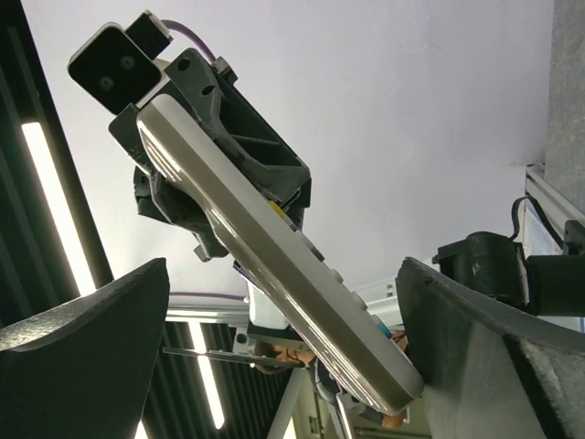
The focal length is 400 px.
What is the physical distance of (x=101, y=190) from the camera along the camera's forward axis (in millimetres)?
901

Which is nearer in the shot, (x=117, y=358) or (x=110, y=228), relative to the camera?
(x=117, y=358)

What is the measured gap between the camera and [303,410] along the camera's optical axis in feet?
14.09

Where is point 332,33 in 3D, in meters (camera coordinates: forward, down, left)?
(0.657, -0.309, -0.066)

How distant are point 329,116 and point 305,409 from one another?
4233 millimetres

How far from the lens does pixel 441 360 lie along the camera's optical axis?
0.11 metres

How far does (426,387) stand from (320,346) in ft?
0.11

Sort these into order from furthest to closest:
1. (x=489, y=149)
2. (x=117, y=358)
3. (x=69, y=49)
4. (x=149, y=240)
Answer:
(x=149, y=240)
(x=69, y=49)
(x=489, y=149)
(x=117, y=358)

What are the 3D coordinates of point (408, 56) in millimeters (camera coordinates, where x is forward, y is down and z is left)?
(638, -263, -187)

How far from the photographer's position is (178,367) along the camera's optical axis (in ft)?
10.04

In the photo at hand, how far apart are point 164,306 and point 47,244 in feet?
7.32

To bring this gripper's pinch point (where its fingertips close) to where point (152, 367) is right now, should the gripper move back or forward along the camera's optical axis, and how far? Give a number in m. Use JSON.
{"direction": "back", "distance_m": 0.020}

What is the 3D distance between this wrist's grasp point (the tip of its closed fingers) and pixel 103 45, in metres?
0.18

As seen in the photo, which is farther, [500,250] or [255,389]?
[255,389]

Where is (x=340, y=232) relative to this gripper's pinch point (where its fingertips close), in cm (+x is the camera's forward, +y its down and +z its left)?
(62.8, 0.9, -9.8)

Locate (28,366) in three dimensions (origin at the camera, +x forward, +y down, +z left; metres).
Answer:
(0.067, 0.025, 0.045)

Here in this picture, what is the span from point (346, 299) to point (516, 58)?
638 millimetres

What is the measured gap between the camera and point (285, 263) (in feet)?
0.39

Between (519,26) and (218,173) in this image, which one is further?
(519,26)

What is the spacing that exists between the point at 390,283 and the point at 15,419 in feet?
1.45

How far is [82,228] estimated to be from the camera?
2206 millimetres

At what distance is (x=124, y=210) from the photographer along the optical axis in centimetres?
90.6

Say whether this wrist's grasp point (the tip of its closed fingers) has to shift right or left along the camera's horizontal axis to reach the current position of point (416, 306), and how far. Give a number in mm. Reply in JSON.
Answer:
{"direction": "right", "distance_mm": 43}

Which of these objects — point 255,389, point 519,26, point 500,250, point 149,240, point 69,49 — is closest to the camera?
point 500,250

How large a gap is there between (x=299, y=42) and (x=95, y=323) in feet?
2.21

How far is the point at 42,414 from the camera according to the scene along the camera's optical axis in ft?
0.23

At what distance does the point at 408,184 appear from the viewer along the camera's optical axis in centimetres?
71.0
